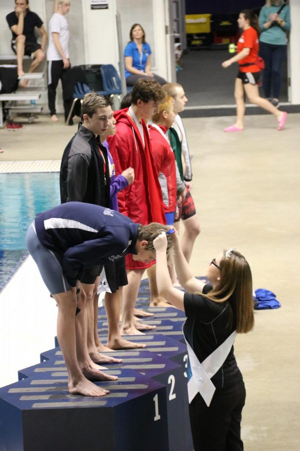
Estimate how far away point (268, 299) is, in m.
11.508
